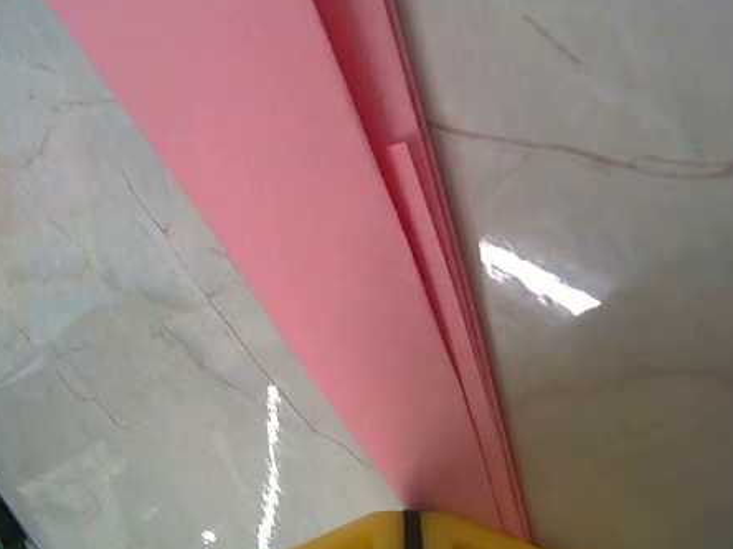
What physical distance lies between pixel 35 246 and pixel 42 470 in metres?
0.121

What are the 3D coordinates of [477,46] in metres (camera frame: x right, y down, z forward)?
(0.011, -0.022, 0.062)

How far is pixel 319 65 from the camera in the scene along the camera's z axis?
7.5cm

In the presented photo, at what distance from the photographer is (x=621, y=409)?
0.206 feet

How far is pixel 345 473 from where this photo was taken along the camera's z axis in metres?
0.102

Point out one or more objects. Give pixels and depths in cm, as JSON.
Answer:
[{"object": "paper", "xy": [266, 152], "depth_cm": 8.7}]

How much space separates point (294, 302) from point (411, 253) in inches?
1.04

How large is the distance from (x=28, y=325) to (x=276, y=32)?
0.511 feet

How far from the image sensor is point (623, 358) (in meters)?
0.061

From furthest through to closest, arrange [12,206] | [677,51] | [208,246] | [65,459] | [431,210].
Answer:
[65,459], [12,206], [208,246], [431,210], [677,51]

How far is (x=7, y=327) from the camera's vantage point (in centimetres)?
21.4

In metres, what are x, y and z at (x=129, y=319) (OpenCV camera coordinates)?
(-0.051, 0.010, 0.143)

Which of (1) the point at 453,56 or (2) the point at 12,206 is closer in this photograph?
(1) the point at 453,56

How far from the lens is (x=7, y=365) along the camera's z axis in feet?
0.756

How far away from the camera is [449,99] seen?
0.066 m

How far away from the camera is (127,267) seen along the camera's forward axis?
13.4cm

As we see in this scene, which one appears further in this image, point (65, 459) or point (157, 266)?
point (65, 459)

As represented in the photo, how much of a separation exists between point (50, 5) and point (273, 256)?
0.217 ft
